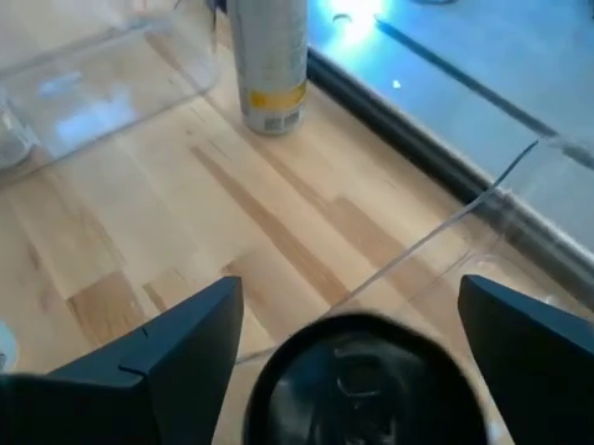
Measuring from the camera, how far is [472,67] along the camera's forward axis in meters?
1.842

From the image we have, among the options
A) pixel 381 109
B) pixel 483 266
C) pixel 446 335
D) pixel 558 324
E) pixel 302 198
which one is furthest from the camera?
pixel 381 109

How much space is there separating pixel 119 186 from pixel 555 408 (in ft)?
1.054

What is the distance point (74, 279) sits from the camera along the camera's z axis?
0.913 feet

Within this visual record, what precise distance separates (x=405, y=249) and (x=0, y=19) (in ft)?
1.592

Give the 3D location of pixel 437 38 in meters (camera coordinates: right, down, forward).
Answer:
(0.706, -0.921, 1.966)

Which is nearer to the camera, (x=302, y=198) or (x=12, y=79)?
(x=302, y=198)

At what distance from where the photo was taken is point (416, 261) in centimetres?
28.8

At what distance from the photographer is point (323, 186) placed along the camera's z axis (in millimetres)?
326

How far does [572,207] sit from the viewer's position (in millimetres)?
305

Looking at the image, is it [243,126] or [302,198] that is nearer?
[302,198]

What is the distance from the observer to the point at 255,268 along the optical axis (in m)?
0.285

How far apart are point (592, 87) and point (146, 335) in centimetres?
229.4

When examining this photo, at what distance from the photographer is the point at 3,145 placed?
12.30 inches

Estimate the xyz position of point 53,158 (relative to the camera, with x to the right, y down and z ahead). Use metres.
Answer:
(-0.198, -0.052, 0.338)

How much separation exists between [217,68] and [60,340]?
11.09 inches

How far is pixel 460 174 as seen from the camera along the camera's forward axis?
1.052ft
